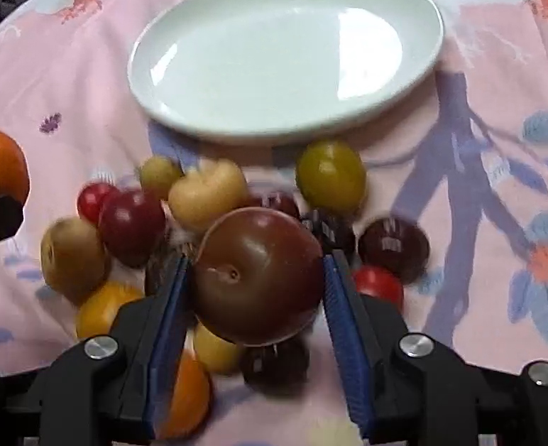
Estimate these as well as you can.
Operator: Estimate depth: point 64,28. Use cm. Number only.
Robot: 47.5
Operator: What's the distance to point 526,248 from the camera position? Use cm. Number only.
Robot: 20.5
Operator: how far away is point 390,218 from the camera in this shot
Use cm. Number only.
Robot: 20.9
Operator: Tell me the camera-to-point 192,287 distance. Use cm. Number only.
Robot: 12.2
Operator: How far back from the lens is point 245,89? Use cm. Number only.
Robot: 32.0
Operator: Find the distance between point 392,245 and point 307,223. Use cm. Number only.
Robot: 4.4
